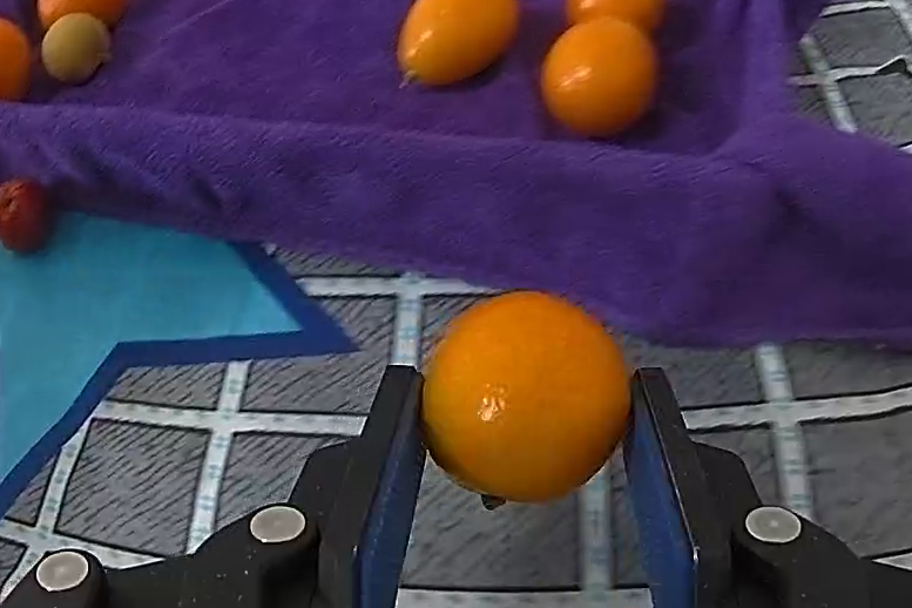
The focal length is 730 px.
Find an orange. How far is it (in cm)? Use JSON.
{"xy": [526, 382], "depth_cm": 10.2}
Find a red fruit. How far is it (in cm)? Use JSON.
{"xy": [18, 207], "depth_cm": 18.1}
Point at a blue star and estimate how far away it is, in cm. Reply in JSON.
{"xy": [115, 297], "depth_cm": 18.0}
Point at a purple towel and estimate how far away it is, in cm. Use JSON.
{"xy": [247, 6], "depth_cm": 26.3}
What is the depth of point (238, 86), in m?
0.229
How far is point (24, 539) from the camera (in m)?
0.128
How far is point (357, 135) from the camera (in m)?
0.163
